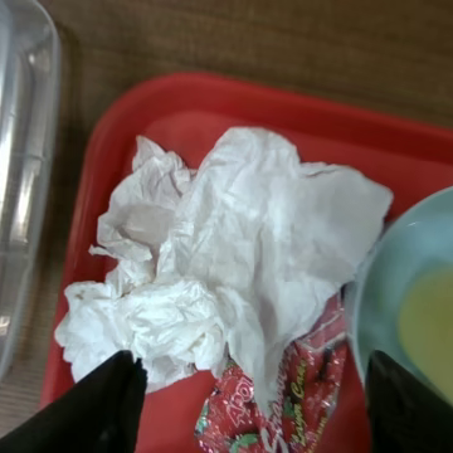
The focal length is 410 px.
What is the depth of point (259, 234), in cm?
17.9
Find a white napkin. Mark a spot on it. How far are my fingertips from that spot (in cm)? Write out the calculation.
Where the fingertips would meet: at (250, 372), depth ≈ 9.5 cm
White napkin: at (238, 239), depth ≈ 17.7 cm
Ahead = object depth - fingertip depth = 17.7 - 9.5 = 8.2 cm
Right of the fingertips ≈ -0.6 cm
Down from the fingertips ≈ -2.8 cm
Total distance = sqrt(ahead^2 + right^2 + down^2) = sqrt(8.2^2 + (-0.6)^2 + (-2.8)^2) = 8.7 cm
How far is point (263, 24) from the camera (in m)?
0.210
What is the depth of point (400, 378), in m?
0.077
